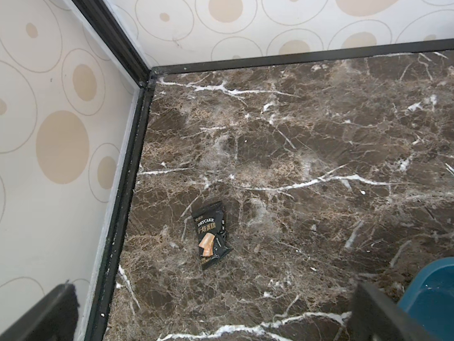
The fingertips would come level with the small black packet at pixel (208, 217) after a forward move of 0.256 metres.
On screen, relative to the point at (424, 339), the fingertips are higher.
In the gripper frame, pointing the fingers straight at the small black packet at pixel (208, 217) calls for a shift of 0.009 metres to the left and 0.190 metres down.
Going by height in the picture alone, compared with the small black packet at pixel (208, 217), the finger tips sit lower.
